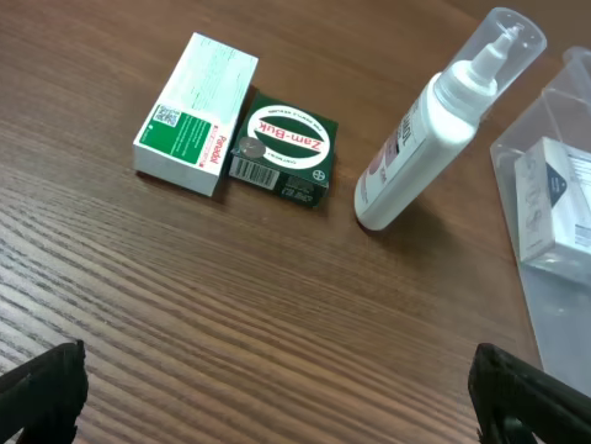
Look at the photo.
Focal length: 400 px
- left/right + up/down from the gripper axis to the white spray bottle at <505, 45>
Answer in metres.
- 0.102 metres right / 0.066 metres up
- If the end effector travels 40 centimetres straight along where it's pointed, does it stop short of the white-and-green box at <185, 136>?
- Nope
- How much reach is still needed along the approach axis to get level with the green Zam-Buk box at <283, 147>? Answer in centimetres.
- 18.1 centimetres
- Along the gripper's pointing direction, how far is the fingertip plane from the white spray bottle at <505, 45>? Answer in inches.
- 4.9 inches
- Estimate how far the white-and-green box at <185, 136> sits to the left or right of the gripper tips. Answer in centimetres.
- 5.5 centimetres left
